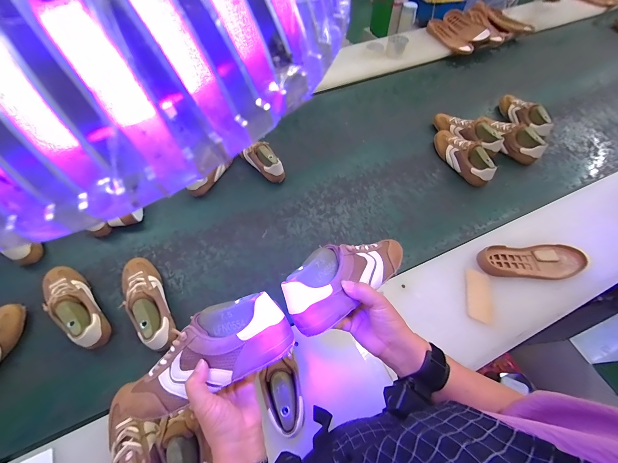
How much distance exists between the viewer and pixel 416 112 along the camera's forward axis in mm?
1172

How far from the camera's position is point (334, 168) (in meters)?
0.952

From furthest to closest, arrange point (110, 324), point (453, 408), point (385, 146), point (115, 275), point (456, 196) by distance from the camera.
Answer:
point (385, 146) → point (456, 196) → point (115, 275) → point (110, 324) → point (453, 408)

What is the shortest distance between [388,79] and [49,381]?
162.3cm

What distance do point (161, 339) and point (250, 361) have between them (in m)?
0.366

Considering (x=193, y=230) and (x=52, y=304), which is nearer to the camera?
(x=52, y=304)

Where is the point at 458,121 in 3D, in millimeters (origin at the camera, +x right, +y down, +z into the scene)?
(559, -411, 997)

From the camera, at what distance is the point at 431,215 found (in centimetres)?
85.0

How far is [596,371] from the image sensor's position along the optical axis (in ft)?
2.131

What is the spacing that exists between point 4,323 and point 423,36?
6.113 ft

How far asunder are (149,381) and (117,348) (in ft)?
1.287

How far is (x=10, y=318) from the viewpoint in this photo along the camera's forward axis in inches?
24.90

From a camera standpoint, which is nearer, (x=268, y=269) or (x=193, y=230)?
(x=268, y=269)

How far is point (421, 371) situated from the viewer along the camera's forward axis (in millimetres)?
334

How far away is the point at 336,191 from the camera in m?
0.891

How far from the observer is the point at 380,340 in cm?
35.2

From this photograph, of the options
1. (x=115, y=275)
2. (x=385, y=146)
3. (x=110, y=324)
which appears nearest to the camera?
(x=110, y=324)

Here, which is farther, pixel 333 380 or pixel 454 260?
pixel 454 260

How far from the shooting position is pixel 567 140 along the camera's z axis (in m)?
1.036

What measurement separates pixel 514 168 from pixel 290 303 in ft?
3.273

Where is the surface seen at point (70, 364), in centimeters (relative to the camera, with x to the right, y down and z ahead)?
(-54.9, 30.8, 61.2)

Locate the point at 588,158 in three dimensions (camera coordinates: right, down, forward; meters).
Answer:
(1.028, -0.270, 0.981)

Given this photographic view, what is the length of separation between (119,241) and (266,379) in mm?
607
